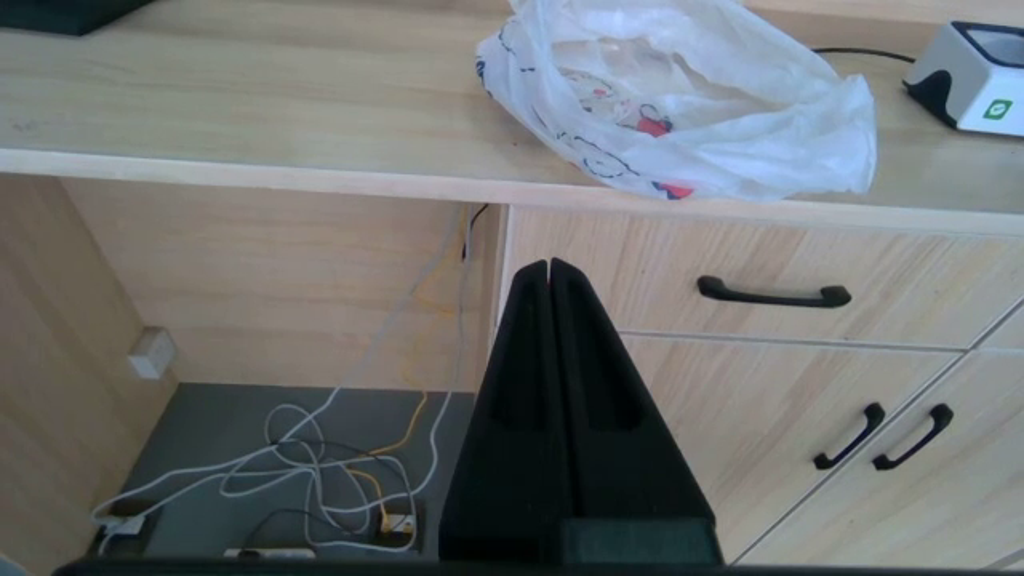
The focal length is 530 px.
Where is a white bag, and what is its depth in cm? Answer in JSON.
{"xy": [669, 93], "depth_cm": 47.2}
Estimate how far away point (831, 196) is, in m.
0.377
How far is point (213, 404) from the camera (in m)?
1.195
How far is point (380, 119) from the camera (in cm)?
40.4
